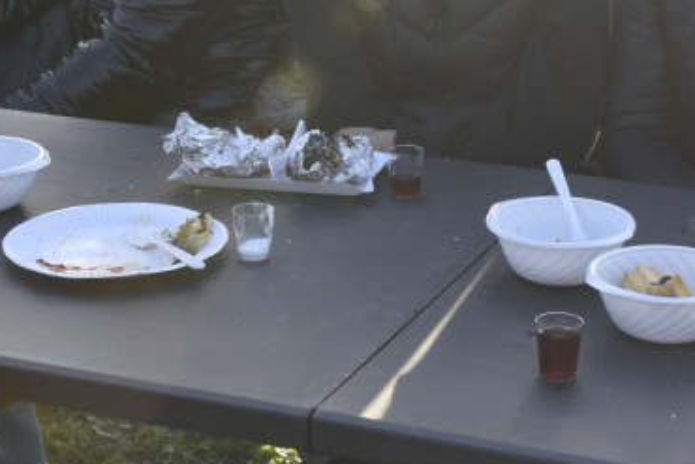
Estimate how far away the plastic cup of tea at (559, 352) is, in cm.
200.4
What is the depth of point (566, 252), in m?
2.38
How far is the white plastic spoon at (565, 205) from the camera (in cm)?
247.4
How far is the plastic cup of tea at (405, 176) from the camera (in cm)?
267.4
